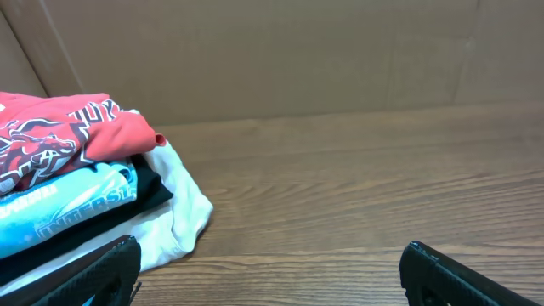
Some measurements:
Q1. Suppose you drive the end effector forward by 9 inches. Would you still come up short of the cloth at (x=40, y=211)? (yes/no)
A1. no

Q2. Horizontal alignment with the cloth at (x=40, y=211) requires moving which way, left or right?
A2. left

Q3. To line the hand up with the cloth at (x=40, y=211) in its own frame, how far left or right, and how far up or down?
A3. left 7.7 inches; down 2.8 inches

